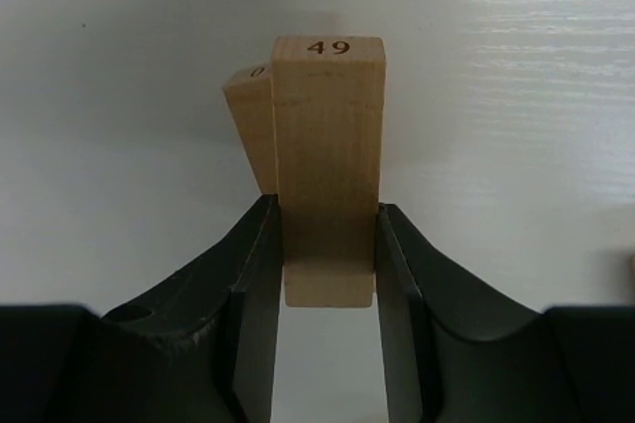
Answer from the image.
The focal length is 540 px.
Q: Is the narrow block near (248, 88) within 1 centimetre of the gripper's line of approach? (yes/no)
A: no
Q: How far forward along the gripper's axis does the narrow block near (248, 88) sit relative to the gripper's fingertips? Round it. Spell it out.
A: two centimetres
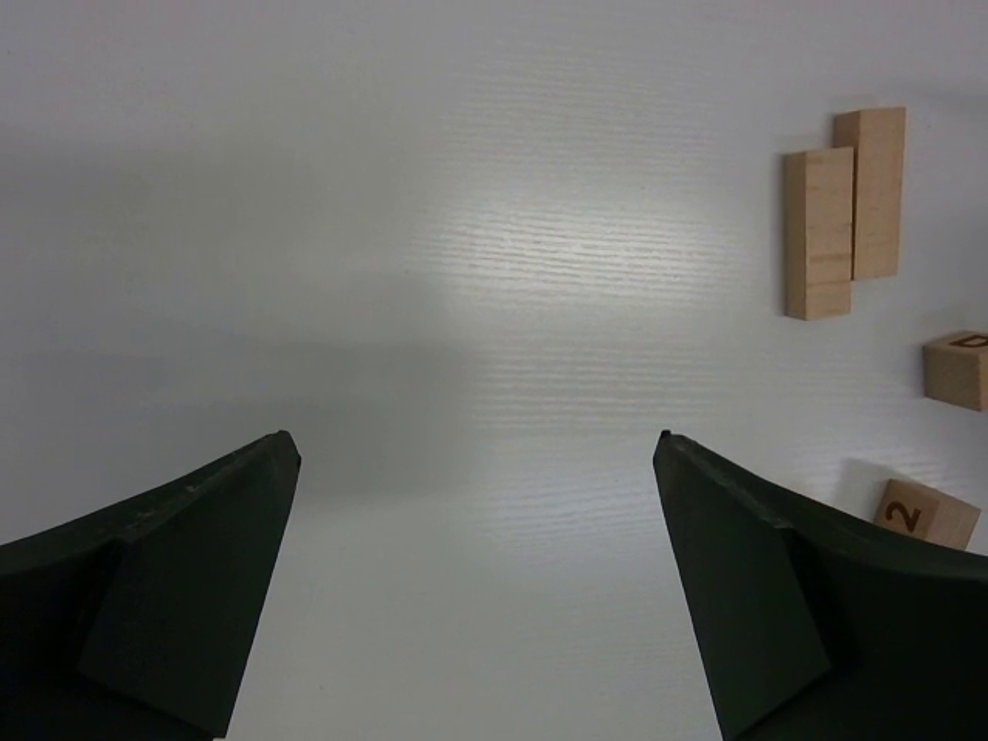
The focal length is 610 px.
Q: How far forward along the gripper's axis does the block near (876, 130) sit relative to the gripper's fingertips? Round it. Spell it out.
A: seventeen centimetres
